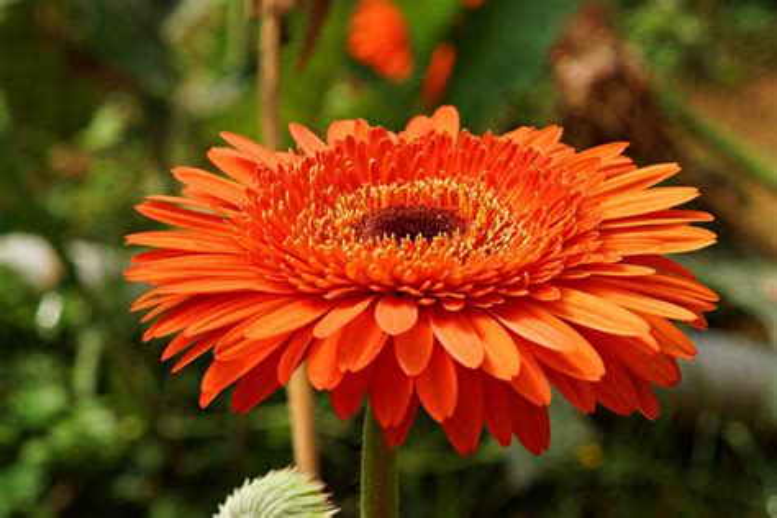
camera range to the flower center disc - 33.5 cm.
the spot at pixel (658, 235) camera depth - 30.2 cm.
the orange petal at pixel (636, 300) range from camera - 28.5 cm.
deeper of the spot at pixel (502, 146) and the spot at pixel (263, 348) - The spot at pixel (502, 146).
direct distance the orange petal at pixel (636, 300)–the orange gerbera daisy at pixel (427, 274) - 3.6 cm.
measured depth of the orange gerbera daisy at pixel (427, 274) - 29.4 cm.
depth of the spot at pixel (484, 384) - 28.1 cm.
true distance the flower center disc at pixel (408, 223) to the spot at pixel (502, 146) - 2.5 cm.
